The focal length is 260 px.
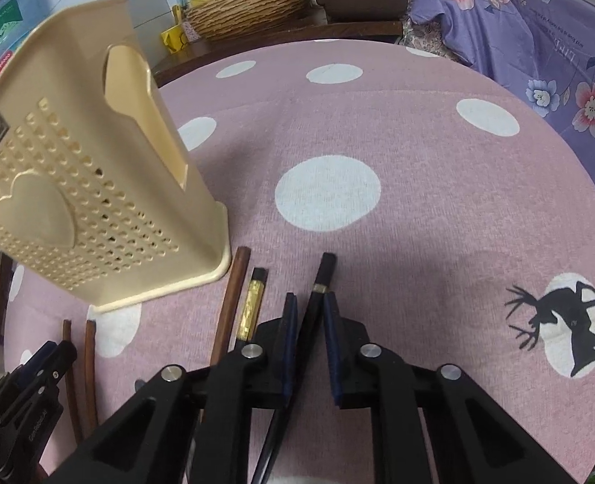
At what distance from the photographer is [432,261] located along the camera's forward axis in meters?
0.130

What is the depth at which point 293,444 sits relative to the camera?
0.316 ft

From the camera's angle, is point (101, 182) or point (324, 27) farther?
point (324, 27)

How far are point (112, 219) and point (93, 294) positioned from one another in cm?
9.3

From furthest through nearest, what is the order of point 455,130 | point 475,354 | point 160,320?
point 455,130 → point 160,320 → point 475,354

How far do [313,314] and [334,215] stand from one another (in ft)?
0.209

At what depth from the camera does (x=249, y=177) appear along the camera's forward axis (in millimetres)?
196

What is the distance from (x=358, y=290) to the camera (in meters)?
0.131

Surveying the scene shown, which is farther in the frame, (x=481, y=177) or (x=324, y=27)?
(x=324, y=27)

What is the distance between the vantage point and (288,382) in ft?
0.237

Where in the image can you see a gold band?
[320, 288]

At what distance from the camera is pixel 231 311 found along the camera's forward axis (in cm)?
13.7

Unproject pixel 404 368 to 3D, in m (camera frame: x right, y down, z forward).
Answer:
(0.032, 0.039, 0.069)

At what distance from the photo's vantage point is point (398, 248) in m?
0.139

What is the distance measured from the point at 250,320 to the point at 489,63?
2.300ft

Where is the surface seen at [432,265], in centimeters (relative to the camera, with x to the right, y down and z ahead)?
(7.3, 1.3, 12.8)

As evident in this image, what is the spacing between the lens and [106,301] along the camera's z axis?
0.502 feet

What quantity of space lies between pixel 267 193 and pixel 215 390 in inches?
5.57
